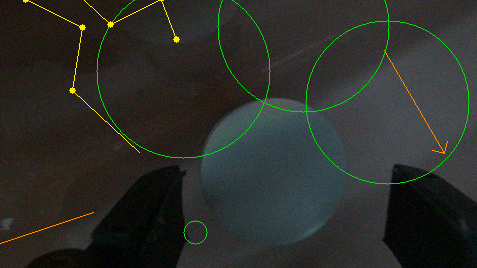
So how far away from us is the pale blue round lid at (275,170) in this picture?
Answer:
98 millimeters.
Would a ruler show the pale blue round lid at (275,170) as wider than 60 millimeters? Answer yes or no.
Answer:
No.
